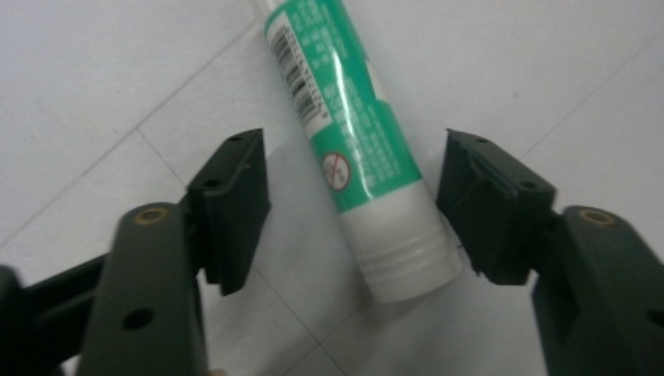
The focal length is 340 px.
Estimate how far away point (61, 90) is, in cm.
11.4
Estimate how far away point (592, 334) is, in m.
0.049
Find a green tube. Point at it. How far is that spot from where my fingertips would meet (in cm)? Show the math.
Where the fingertips would meet: pixel (347, 173), depth ≈ 10.8 cm
Green tube: pixel (353, 133), depth ≈ 8.5 cm
Ahead = object depth − fingertip depth = 8.5 − 10.8 = -2.3 cm
Right of the fingertips ≈ 0.1 cm
Down from the fingertips ≈ -0.9 cm
Distance = √(ahead² + right² + down²) = √((-2.3)² + 0.1² + (-0.9)²) = 2.5 cm
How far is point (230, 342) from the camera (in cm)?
10.6
